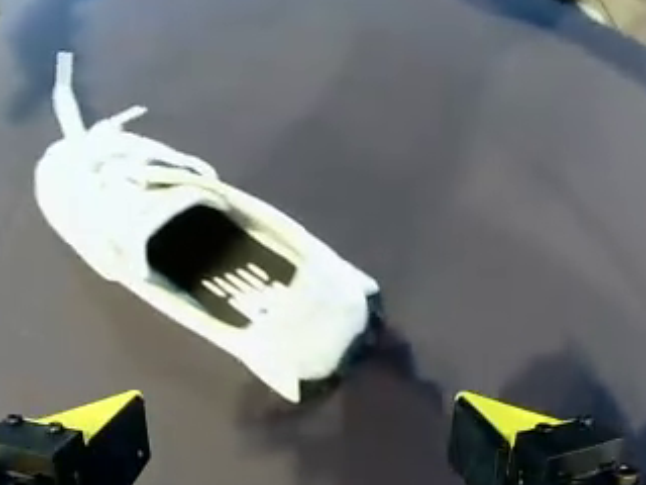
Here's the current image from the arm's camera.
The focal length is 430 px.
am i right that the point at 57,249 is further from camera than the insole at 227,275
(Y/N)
Y.
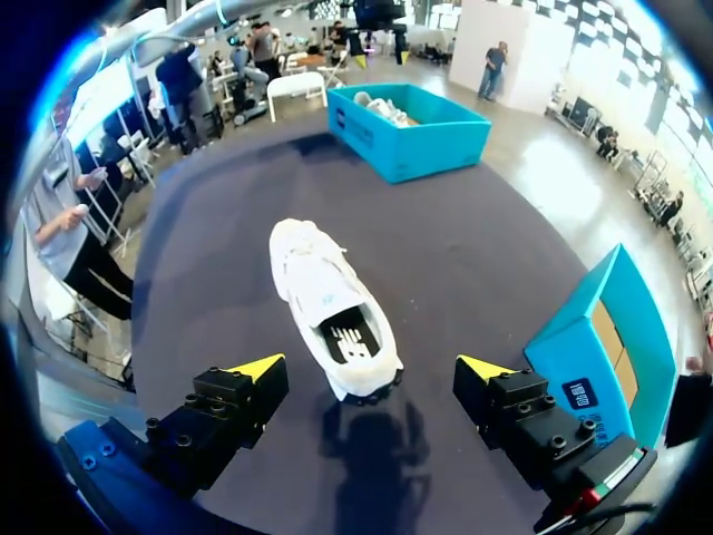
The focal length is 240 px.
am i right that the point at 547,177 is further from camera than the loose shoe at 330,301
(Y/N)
Y.
